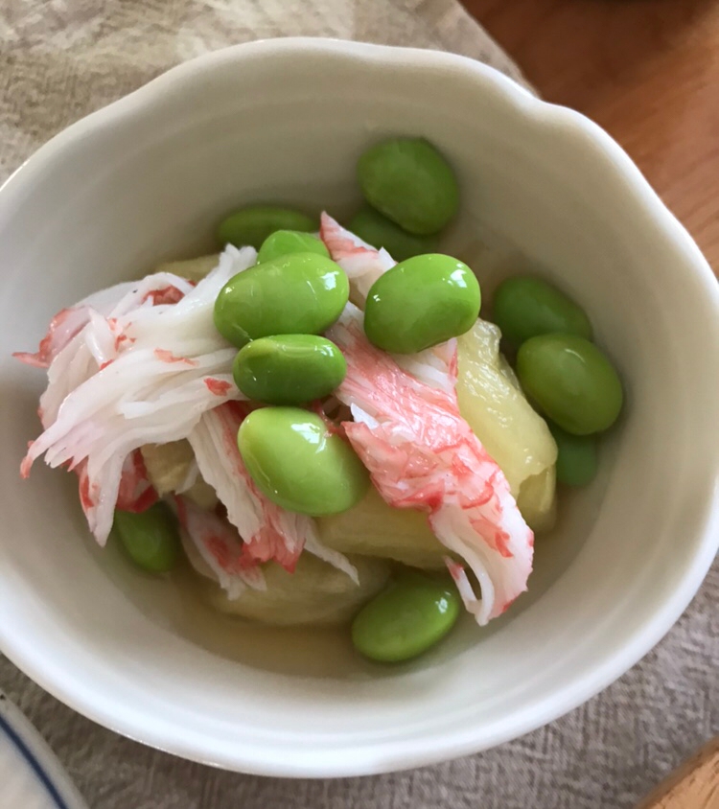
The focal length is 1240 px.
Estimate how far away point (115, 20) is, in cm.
17.9
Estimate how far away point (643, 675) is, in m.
0.155
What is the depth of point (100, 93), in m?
0.176
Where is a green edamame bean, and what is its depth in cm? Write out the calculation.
Location: (282, 298)
Edge pixels: (215, 317), (348, 281)
Apparent size = √((348 − 215)² + (317 − 281)²) = 138 px
Physical size ≈ 1.5 cm
Distance from the camera = focal length × physical size ÷ apparent size = 1240 × 1.5 ÷ 138 = 13.5 cm
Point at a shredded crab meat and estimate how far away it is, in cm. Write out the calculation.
Location: (434, 468)
Edge pixels: (339, 321), (518, 594)
Apparent size = √((518 − 339)² + (594 − 321)²) = 326 px
Physical size ≈ 3.6 cm
Distance from the camera = focal length × physical size ÷ apparent size = 1240 × 3.6 ÷ 326 = 13.7 cm
